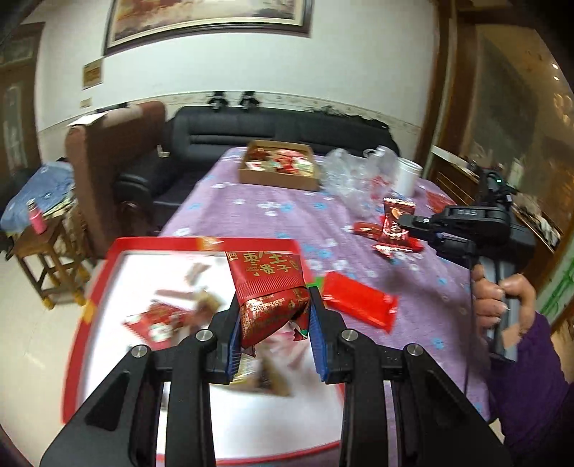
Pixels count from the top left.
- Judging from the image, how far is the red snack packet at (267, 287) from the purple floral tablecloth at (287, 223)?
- 12.2 in
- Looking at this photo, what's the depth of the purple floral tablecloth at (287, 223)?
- 16.1 in
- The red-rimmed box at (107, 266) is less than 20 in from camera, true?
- Yes
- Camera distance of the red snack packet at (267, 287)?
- 4.0 in
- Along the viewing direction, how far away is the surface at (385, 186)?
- 19.8 in
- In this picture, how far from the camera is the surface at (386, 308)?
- 9.8 in
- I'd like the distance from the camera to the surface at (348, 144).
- 60.6 in
